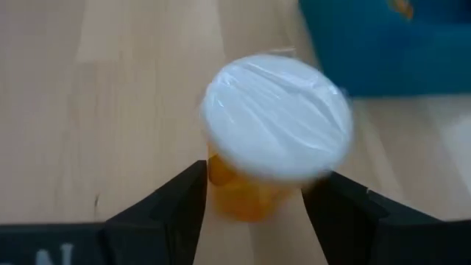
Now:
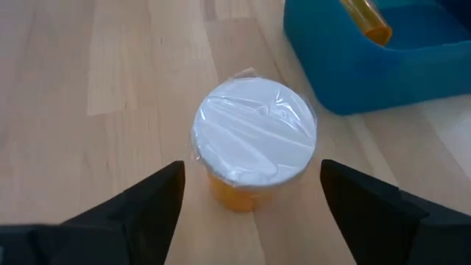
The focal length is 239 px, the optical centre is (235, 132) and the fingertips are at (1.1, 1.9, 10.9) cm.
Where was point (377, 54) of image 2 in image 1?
[403, 27]
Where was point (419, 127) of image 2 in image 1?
[423, 122]
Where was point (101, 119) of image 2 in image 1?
[93, 68]
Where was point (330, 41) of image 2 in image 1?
[350, 12]
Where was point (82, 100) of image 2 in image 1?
[73, 44]
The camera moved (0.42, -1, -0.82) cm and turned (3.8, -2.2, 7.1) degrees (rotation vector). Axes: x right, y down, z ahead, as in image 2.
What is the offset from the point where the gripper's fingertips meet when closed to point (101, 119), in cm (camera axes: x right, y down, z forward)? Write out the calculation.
Same point in image 1: (93, 68)
Lens distortion: small
Without the rotation = (93, 68) rotated by (-3.8, 2.2, -7.1) degrees = (101, 103)
Disparity in y = 103 - 119 = -16 px
Pixels from centre = 103 - 132 = -29 px
Depth = (focal length * move down - pixels from centre * move ahead) / disparity = (239 * (-1) - (-29) * (-0.82)) / (-16) = (-239 - 23.78) / (-16) = -262.78 / (-16) = 16.4 cm
Right of the camera = (x - centre x) * depth / focal length = (101 - 235) * 16.4 / 239 = -9.2 cm
Down from the camera = (y - centre y) * depth / focal length = (119 - 132) * 16.4 / 239 = -0.9 cm
From the fingertips = (right, down, depth) - fingertips = (-9.2, -0.9, 16.4) - (1.1, 1.9, 10.9) = (-10.3, -2.8, 5.5) cm
Between the fingers? no
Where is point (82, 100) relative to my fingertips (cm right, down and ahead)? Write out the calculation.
Same point in image 1: (73, 44)
Lens distortion: small
Without the rotation = (73, 44) rotated by (-3.8, 2.2, -7.1) degrees = (81, 83)
Disparity in y = 83 - 100 = -17 px
Pixels from centre = 83 - 132 = -49 px
Depth = (focal length * move down - pixels from centre * move ahead) / disparity = (239 * (-1) - (-49) * (-0.82)) / (-17) = (-239 - 40.18) / (-17) = -279.18 / (-17) = 16.4 cm
Right of the camera = (x - centre x) * depth / focal length = (82 - 235) * 16.4 / 239 = -10.5 cm
Down from the camera = (y - centre y) * depth / focal length = (100 - 132) * 16.4 / 239 = -2.2 cm
From the fingertips = (right, down, depth) - fingertips = (-10.5, -2.2, 16.4) - (1.1, 1.9, 10.9) = (-11.6, -4.1, 5.5) cm
Between the fingers? no
